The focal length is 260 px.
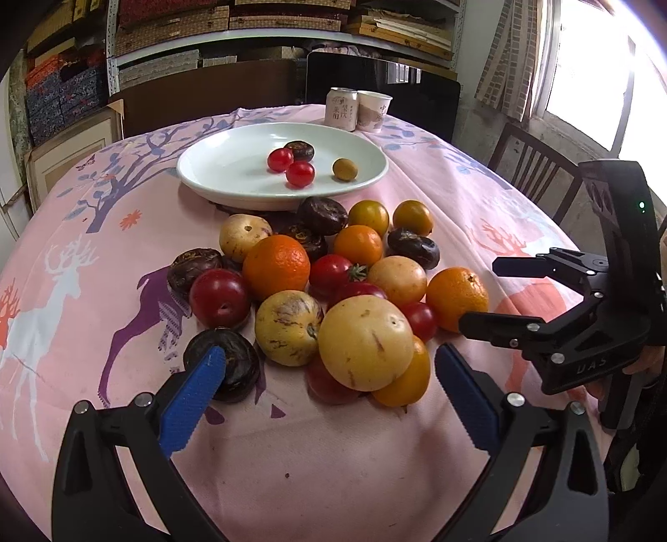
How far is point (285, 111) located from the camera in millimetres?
533

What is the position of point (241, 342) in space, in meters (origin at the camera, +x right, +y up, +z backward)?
(-0.048, -0.037, -0.129)

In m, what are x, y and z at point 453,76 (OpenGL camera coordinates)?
(0.775, 1.235, -1.103)

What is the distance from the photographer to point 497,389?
69 millimetres

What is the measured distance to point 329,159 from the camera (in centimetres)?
33.2

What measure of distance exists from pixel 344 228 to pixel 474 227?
17.9 centimetres

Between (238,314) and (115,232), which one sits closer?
(238,314)

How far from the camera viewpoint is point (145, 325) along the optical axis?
0.476 feet

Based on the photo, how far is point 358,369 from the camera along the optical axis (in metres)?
0.09

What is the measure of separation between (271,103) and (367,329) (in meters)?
1.24

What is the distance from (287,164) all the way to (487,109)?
5.144 ft

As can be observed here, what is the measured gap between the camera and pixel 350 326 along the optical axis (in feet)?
0.32

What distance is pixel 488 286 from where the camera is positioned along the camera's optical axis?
7.71 inches

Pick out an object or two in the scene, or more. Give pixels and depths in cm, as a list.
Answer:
- big yellow fruit [365,341]: 9.4 cm
- wooden chair [534,167]: 62.5 cm
- white plate [225,167]: 29.1 cm

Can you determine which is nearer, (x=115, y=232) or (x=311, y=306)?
(x=311, y=306)

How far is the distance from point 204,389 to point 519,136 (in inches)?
41.11

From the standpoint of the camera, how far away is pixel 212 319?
0.13 meters

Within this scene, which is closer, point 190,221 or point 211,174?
point 190,221
